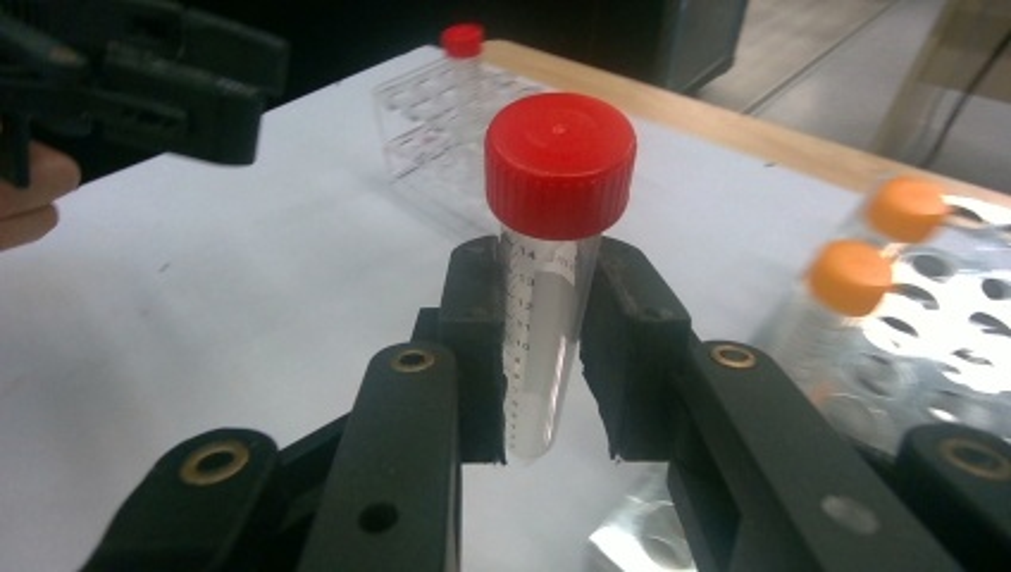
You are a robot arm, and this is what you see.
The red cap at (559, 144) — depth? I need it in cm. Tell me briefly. The red cap at (559, 144) lies at roughly 6.2 cm from the camera.
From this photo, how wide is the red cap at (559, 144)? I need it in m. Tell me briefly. The red cap at (559, 144) measures 0.017 m across.
